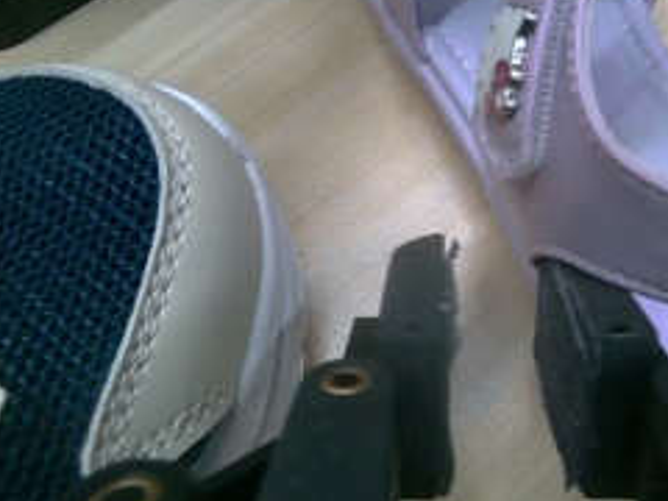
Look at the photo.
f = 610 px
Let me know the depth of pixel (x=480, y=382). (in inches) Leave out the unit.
4.6

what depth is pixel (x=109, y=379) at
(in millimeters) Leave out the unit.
81

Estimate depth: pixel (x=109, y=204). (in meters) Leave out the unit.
0.088

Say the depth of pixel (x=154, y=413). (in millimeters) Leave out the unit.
84

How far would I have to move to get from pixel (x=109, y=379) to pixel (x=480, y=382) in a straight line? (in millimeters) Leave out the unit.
67

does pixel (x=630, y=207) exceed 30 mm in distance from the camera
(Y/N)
Y

